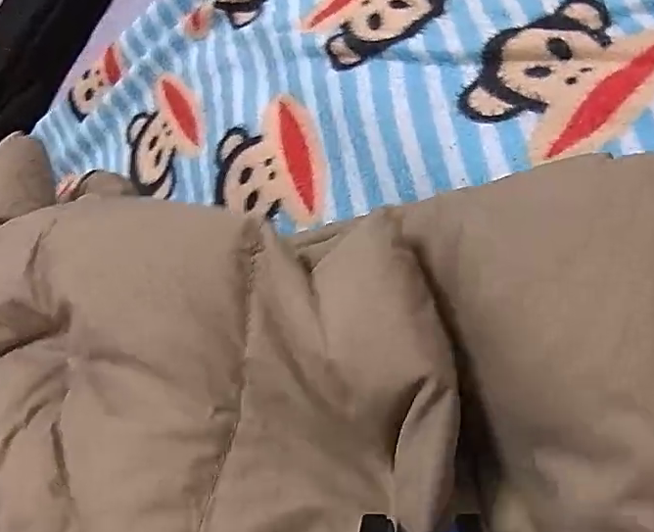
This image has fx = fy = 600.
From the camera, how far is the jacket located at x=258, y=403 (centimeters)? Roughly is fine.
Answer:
That's 14cm.
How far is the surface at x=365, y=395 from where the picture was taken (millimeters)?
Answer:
Roughly 123mm.
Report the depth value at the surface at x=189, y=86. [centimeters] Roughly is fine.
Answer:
Roughly 32cm from the viewpoint.
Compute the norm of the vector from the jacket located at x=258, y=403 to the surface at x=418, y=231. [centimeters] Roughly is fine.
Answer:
My estimate is 6cm.
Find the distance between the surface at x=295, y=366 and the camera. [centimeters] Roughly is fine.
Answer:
Roughly 14cm.
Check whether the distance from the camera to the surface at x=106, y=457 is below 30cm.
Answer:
yes
